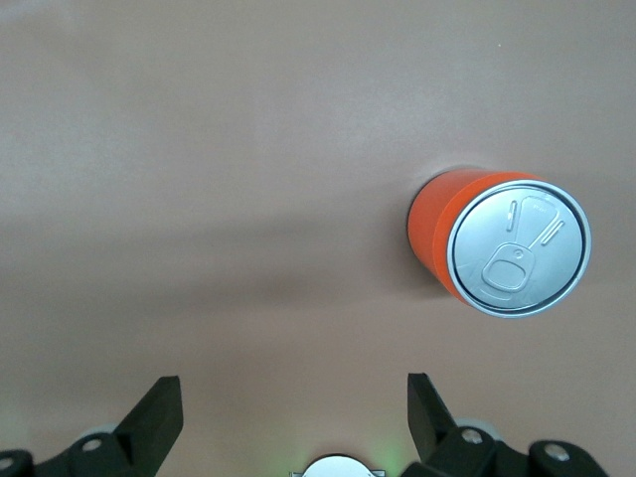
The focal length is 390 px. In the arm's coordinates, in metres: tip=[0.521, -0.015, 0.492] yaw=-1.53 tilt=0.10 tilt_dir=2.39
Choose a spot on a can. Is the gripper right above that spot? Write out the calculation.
Can: at (504, 238)
Where the gripper would land: (331, 221)
Offset right in the image ≈ 0.207 m
Offset up in the image ≈ 0.008 m (as if seen from straight overhead; perspective puts the point's pixel below the landing spot)
Image right, in the arm's axes = (cos(yaw), sin(yaw)) = (cos(-1.53), sin(-1.53)) = (0.041, -0.999)
Image up, in the arm's axes = (-sin(yaw), cos(yaw)) = (0.999, 0.041)
Move = offset right * image right + offset up * image up = 0.207 * (0.041, -0.999) + 0.008 * (0.999, 0.041) = (0.016, -0.206) m
Goal = tip + move = (0.521, -0.015) + (0.016, -0.206) = (0.537, -0.221) m
Distance to move = sqrt(0.016^2 + (-0.206)^2) = 0.207 m
Lined up (within 0.02 m)? 0.207 >= 0.02, so no
